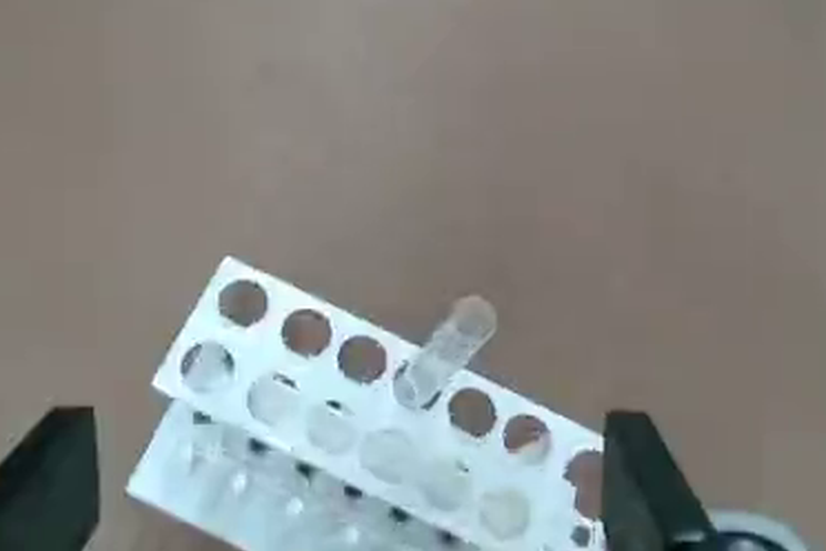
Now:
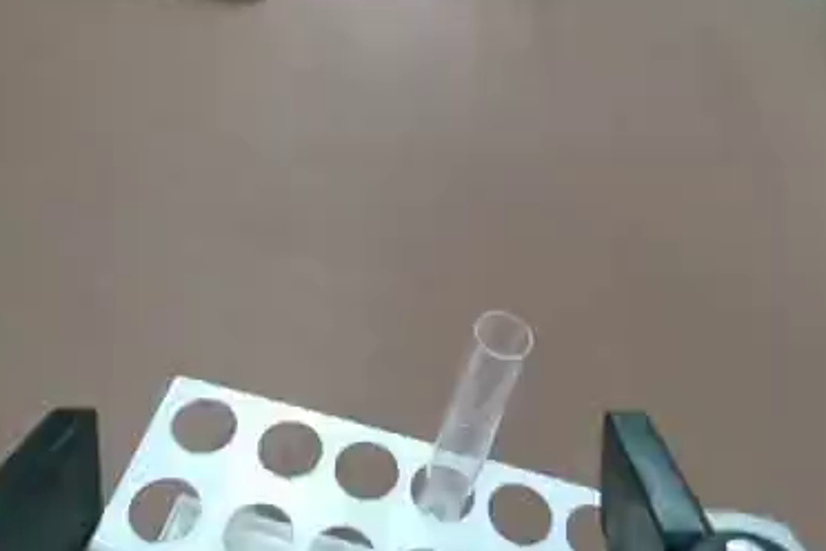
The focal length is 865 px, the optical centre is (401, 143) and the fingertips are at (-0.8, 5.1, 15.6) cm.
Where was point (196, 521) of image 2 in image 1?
[229, 378]
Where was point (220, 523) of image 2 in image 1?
[247, 383]
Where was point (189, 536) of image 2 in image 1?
[223, 390]
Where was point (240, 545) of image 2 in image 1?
[260, 403]
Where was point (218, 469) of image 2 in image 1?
[250, 340]
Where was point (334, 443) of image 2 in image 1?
[341, 333]
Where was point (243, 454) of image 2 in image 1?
[270, 330]
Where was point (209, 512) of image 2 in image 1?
[239, 374]
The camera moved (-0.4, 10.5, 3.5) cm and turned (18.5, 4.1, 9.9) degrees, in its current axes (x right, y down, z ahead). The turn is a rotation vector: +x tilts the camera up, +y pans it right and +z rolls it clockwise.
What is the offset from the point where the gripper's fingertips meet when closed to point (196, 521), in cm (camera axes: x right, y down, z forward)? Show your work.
Same point in image 1: (229, 378)
Lens distortion: small
Without the rotation = (229, 378) rotated by (-18.5, -4.1, -9.9) degrees = (207, 766)
Disparity in y = 766 − 521 = 245 px
Pixels from centre = 766 − 143 = 623 px
Depth = (focal length × move down − pixels from centre × move ahead) / disparity = (865 × 10.5 − 623 × 3.5) / 245 = (9082.5 − 2180.5) / 245 = 6902 / 245 = 28.2 cm
Right of the camera = (x − centre x) × depth / focal length = (196 − 401) × 28.2 / 865 = -6.7 cm
Down from the camera = (y − centre y) × depth / focal length = (521 − 143) × 28.2 / 865 = 12.3 cm
From the fingertips = (right, down, depth) − fingertips = (-6.7, 12.3, 28.2) − (-0.8, 5.1, 15.6) = (-5.9, 7.2, 12.6) cm
If I closed now, would that point be between the fingertips? no
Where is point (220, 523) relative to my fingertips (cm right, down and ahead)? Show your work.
Same point in image 1: (247, 383)
Lens distortion: small
Without the rotation = (247, 383) rotated by (-18.5, -4.1, -9.9) degrees = (229, 768)
Disparity in y = 768 − 523 = 245 px
Pixels from centre = 768 − 143 = 625 px
Depth = (focal length × move down − pixels from centre × move ahead) / disparity = (865 × 10.5 − 625 × 3.5) / 245 = (9082.5 − 2187.5) / 245 = 6895 / 245 = 28.1 cm
Right of the camera = (x − centre x) × depth / focal length = (220 − 401) × 28.1 / 865 = -5.9 cm
Down from the camera = (y − centre y) × depth / focal length = (523 − 143) × 28.1 / 865 = 12.3 cm
From the fingertips = (right, down, depth) − fingertips = (-5.9, 12.3, 28.1) − (-0.8, 5.1, 15.6) = (-5.1, 7.2, 12.5) cm
If I closed now, would that point be between the fingertips? no
